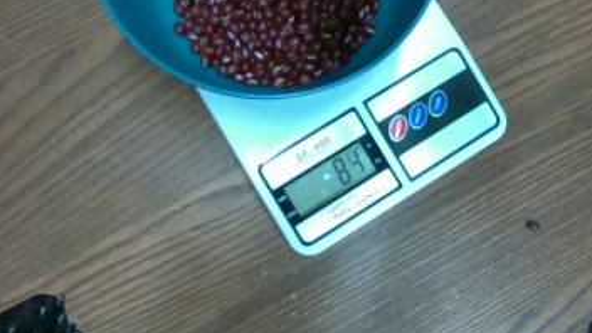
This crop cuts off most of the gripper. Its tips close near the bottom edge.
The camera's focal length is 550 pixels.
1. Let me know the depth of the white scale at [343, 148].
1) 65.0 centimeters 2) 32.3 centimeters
2) 32.3 centimeters
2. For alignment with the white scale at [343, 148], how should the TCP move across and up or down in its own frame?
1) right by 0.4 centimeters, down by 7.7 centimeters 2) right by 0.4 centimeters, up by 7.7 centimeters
1) right by 0.4 centimeters, down by 7.7 centimeters
